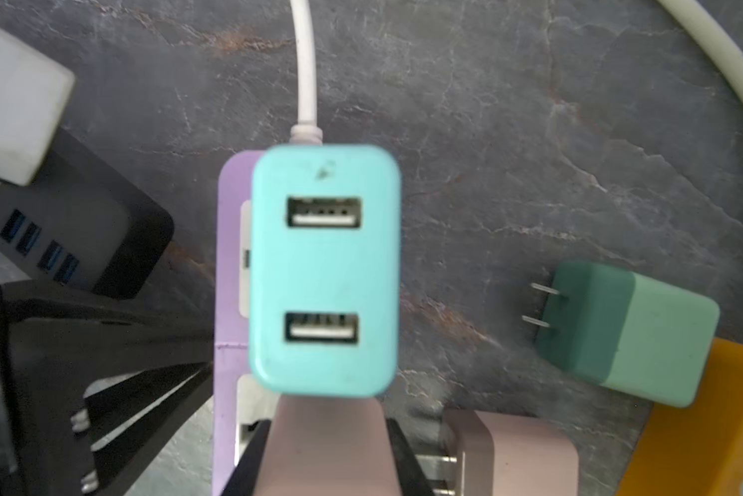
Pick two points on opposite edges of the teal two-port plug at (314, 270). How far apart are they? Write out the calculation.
Physical span ≈ 2.3 cm
Edges: (250, 269), (399, 272)
Span in pixels = √((399 - 250)² + (272 - 269)²) = 149 px
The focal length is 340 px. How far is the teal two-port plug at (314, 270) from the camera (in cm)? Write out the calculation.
Distance = focal length · physical span / span in pixels = 340 · 2.3 / 149 = 5.2 cm
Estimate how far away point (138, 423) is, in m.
0.126
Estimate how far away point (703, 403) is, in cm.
12.7
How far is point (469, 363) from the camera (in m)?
0.154
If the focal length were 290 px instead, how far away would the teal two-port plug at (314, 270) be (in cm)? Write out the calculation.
Distance = focal length · physical span / span in pixels = 290 · 2.3 / 149 = 4.5 cm
